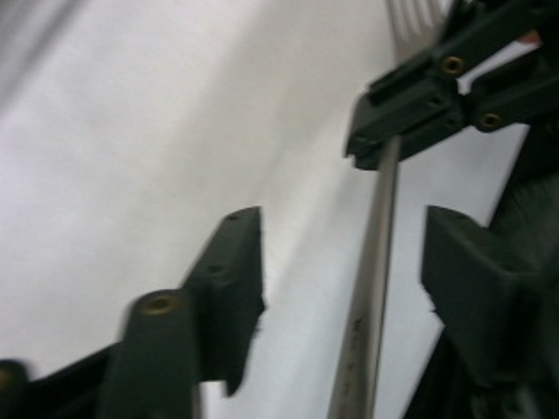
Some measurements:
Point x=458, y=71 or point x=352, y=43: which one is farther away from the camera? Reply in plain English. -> In terms of distance to the camera, between point x=458, y=71 and point x=352, y=43 the larger belongs to point x=352, y=43.
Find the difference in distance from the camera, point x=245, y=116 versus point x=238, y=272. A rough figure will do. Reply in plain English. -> The range offset of point x=245, y=116 beyond point x=238, y=272 is 0.11 m.
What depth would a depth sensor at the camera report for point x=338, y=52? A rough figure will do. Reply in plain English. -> Along the camera's viewing axis, point x=338, y=52 is 0.19 m out.
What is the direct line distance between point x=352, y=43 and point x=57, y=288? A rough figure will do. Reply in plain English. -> The Euclidean distance from point x=352, y=43 to point x=57, y=288 measures 0.18 m.
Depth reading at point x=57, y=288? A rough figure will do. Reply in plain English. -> The estimated depth of point x=57, y=288 from the camera is 0.17 m.
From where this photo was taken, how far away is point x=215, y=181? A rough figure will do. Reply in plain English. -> By my estimate, point x=215, y=181 is 0.18 m from the camera.
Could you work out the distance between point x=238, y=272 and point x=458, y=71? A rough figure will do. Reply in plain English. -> Point x=238, y=272 and point x=458, y=71 sit about 0.09 m from each other.
